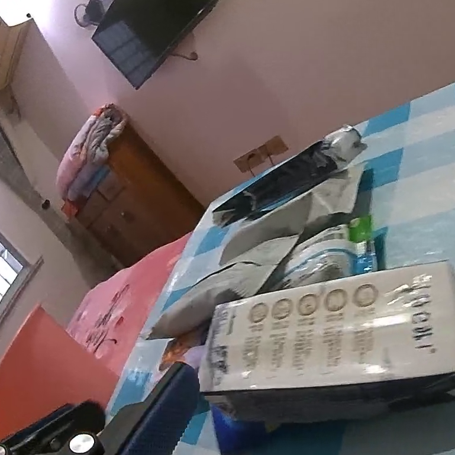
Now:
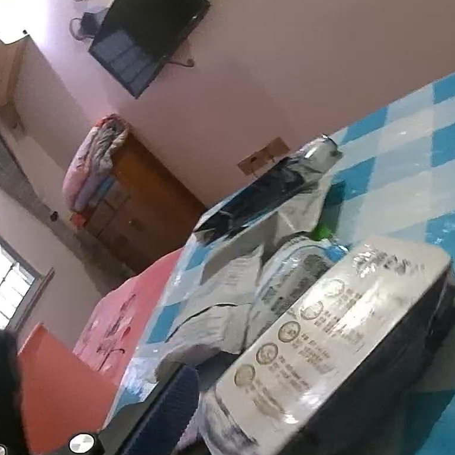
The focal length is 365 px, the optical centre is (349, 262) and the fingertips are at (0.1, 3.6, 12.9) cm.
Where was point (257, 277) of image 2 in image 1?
[290, 255]
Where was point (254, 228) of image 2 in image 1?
[283, 209]
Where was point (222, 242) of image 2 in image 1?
[244, 223]
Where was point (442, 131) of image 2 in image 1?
out of view
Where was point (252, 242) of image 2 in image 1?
[282, 222]
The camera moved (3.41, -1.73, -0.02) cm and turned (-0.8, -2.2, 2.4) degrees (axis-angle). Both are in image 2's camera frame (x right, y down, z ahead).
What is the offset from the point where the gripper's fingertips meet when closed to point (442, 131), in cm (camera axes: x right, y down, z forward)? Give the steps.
Same point in image 1: out of view, so can't triangulate
Estimated depth ≈ 28.4 cm
Right of the camera ≈ 7.7 cm
Down from the camera ≈ -11.0 cm
From the fingertips = (right, down, depth) - fingertips = (7.7, -11.0, 28.4) - (0.1, 3.6, 12.9) = (7.6, -14.6, 15.5) cm
Between the fingers? no
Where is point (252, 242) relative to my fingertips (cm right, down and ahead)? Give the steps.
Same point in image 1: (282, 222)
Lens distortion: small
Corrected for the turn = (282, 222) rotated by (0.8, 2.2, -2.4) degrees = (295, 220)
Parallax in x = 295 - 252 = 43 px
Pixels from centre = 295 - 349 = -54 px
Depth = (focal length * move right - pixels from centre * move ahead) / parallax = (365 * 3.41 - (-54) * (-0.02)) / 43 = (1244.65 - 1.08) / 43 = 1243.57 / 43 = 28.9 cm
Right of the camera = (x - centre x) * depth / focal length = (252 - 349) * 28.9 / 365 = -7.7 cm
Down from the camera = (y - centre y) * depth / focal length = (242 - 262) * 28.9 / 365 = -1.6 cm
From the fingertips = (right, down, depth) - fingertips = (-7.7, -1.6, 28.9) - (0.1, 3.6, 12.9) = (-7.8, -5.2, 16.0) cm
Between the fingers? no
